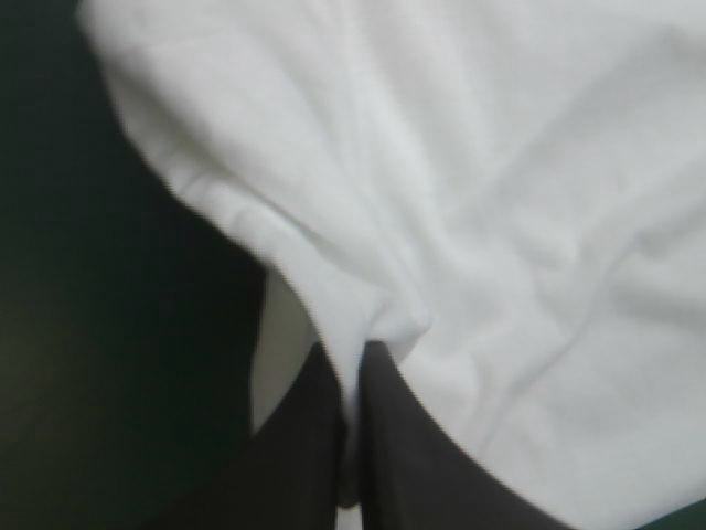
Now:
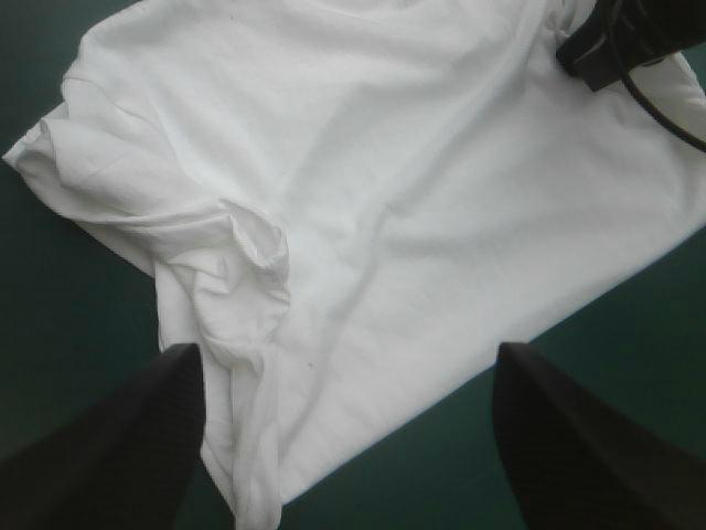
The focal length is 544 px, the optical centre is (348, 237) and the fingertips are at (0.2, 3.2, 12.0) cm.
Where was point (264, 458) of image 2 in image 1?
out of view
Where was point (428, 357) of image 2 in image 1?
[623, 470]
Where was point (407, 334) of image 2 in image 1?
[603, 431]
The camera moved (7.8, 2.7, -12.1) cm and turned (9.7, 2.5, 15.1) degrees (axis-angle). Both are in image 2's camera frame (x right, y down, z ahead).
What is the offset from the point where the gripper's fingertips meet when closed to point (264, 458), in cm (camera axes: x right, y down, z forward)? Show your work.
In image 1: out of view, so can't triangulate
Depth ≈ 28.4 cm
Right of the camera = (x − centre x) × depth / focal length = (264 − 348) × 28.4 / 544 = -4.4 cm
Down from the camera = (y − centre y) × depth / focal length = (458 − 237) × 28.4 / 544 = 11.5 cm
From the fingertips = (right, down, depth) − fingertips = (-4.4, 11.5, 28.4) − (0.2, 3.2, 12.0) = (-4.6, 8.3, 16.4) cm
Between the fingers? no
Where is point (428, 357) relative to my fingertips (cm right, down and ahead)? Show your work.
In image 1: (623, 470)
Lens distortion: small
With the camera's turn undone = (623, 470) rotated by (-9.7, -2.5, -15.1) degrees = (680, 495)
Shift in x = 680 − 428 = 252 px
Pixels from centre = 680 − 348 = 332 px
Depth = (focal length × move right − pixels from centre × move ahead) / shift = (544 × 7.8 − 332 × (-12.1)) / 252 = (4243.2 − (-4017.2)) / 252 = 8260.4 / 252 = 32.8 cm
Right of the camera = (x − centre x) × depth / focal length = (428 − 348) × 32.8 / 544 = 4.8 cm
Down from the camera = (y − centre y) × depth / focal length = (357 − 237) × 32.8 / 544 = 7.2 cm
From the fingertips = (right, down, depth) − fingertips = (4.8, 7.2, 32.8) − (0.2, 3.2, 12.0) = (4.6, 4.0, 20.8) cm
Between the fingers? no
